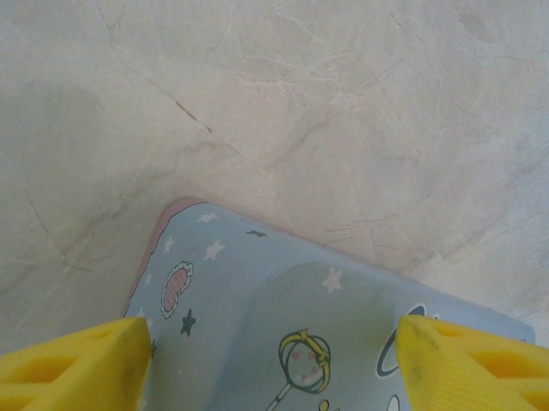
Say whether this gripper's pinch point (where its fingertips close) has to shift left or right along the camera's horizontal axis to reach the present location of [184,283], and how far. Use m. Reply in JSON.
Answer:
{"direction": "left", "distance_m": 0.025}

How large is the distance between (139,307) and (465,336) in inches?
3.86

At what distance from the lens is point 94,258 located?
0.396 ft

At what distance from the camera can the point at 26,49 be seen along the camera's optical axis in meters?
0.098

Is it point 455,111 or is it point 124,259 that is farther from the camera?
point 455,111

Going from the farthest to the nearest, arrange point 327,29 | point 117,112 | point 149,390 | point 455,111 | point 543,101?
point 543,101
point 455,111
point 327,29
point 117,112
point 149,390

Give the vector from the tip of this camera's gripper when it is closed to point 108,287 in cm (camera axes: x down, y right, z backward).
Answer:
(-0.5, -6.1, -3.3)

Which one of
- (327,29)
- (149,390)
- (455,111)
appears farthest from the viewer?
(455,111)

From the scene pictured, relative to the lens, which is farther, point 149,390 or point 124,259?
point 124,259

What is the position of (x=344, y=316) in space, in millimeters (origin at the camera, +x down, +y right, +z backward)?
(27, 19, -83)

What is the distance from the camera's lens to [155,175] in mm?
126

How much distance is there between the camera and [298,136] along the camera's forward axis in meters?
0.156

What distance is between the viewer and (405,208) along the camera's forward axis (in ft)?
0.687

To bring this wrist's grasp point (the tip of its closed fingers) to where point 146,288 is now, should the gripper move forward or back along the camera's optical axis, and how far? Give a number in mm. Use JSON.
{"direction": "forward", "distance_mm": 25}

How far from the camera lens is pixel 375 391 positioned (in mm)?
95

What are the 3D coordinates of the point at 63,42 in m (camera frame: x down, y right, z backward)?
(-0.051, -0.064, -0.103)

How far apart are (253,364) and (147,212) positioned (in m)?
0.077

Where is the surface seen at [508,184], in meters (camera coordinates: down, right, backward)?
(-0.018, 0.197, -0.275)

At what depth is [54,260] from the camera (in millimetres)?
114

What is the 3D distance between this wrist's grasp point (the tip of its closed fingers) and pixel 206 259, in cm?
2.7

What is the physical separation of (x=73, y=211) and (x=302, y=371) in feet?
0.297

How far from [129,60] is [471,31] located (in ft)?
0.673

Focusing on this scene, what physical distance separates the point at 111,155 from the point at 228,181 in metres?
0.046

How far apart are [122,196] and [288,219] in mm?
76

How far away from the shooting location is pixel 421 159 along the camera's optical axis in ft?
0.682

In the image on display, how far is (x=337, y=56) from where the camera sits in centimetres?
15.8
